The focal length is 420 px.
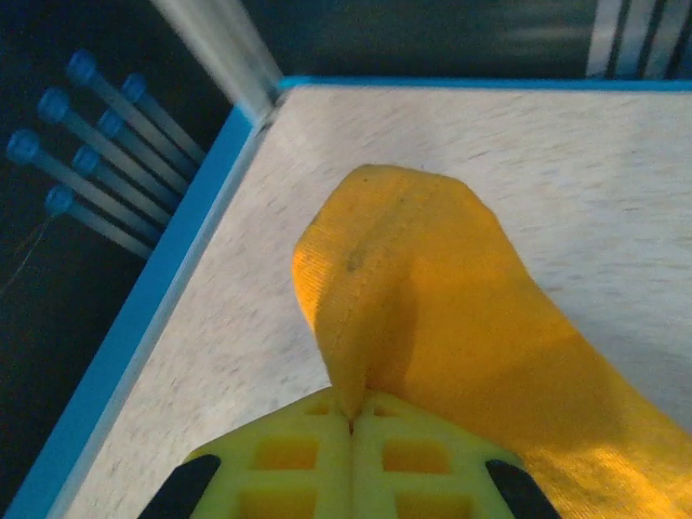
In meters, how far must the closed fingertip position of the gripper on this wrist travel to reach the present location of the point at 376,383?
0.009

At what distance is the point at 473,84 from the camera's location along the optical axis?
0.34 metres

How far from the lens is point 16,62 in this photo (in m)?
0.28

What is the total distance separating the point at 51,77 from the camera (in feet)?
0.97

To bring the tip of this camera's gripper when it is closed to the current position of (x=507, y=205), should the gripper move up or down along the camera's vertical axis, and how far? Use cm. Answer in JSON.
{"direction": "up", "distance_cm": 7.0}

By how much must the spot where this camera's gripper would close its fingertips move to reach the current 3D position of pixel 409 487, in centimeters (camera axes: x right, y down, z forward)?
(0.7, -0.3, -3.6)

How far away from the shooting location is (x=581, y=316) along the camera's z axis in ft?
0.78

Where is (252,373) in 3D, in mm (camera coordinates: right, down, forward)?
(-65, 80, 294)

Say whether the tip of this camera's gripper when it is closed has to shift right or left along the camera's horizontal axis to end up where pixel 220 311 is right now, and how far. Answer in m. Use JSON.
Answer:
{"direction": "left", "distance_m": 0.099}

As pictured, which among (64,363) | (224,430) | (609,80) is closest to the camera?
(224,430)

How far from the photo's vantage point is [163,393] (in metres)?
0.31

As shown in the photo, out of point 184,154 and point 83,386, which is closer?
point 83,386

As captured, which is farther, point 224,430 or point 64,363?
point 64,363

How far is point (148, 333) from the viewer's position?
346 mm

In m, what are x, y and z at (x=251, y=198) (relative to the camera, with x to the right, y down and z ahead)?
(-0.083, -0.053, 0.370)

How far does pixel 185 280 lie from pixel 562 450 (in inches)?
12.37

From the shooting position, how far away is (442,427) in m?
0.07

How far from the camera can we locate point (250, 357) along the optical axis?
0.984 feet

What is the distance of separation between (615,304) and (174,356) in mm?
301

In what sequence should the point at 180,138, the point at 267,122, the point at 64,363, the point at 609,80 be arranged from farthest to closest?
the point at 267,122 > the point at 180,138 > the point at 64,363 > the point at 609,80

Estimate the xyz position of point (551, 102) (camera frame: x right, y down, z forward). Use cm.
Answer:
(15.2, -11.5, 30.7)

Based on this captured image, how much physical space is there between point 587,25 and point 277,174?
10.10 inches

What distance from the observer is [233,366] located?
0.990 ft

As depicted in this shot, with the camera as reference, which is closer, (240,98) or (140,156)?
(140,156)

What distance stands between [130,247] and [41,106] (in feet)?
0.42

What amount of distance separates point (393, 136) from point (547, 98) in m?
0.12

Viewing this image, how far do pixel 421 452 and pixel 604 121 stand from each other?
0.30 meters
